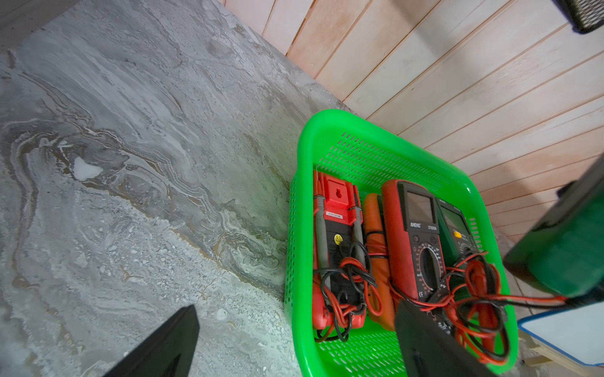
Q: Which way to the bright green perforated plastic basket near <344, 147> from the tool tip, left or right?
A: right
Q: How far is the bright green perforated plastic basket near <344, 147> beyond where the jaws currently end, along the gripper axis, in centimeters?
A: ~20.4 cm
